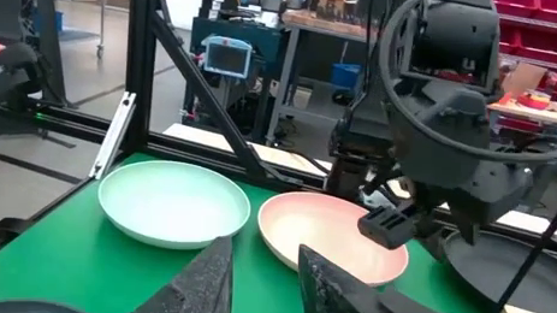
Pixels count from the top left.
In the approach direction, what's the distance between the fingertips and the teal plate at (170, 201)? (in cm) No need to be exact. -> ~39 centimeters
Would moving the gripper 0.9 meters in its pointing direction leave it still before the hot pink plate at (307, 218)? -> no
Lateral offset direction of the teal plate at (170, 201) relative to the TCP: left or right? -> left
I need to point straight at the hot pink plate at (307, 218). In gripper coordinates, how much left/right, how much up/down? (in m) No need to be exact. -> right: 0.11 meters / down: 0.18 meters
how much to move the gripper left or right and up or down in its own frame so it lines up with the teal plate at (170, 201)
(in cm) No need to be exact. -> left: 8 centimeters / down: 15 centimeters
